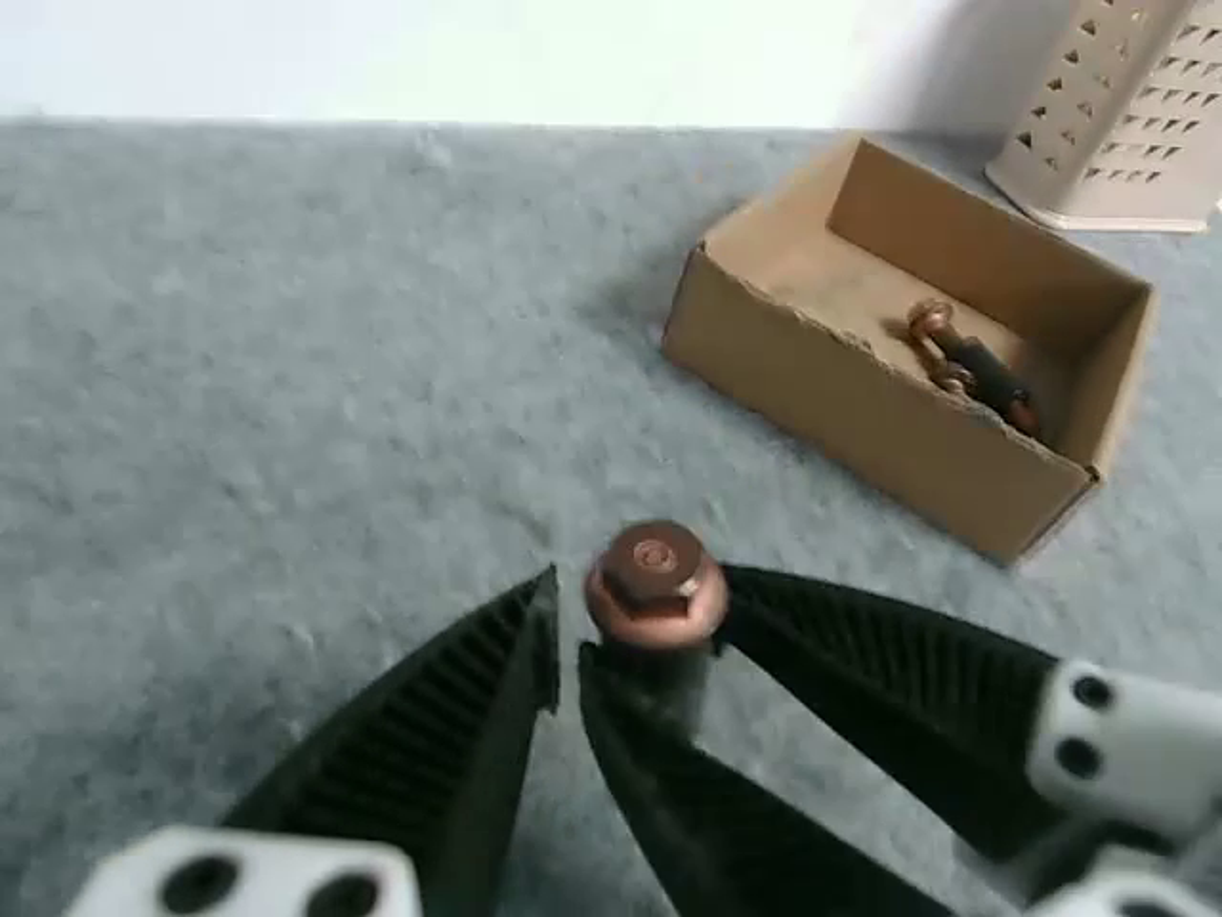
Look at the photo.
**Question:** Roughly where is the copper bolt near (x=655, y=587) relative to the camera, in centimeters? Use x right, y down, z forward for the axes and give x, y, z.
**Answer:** (0.6, 1.7, 11.2)

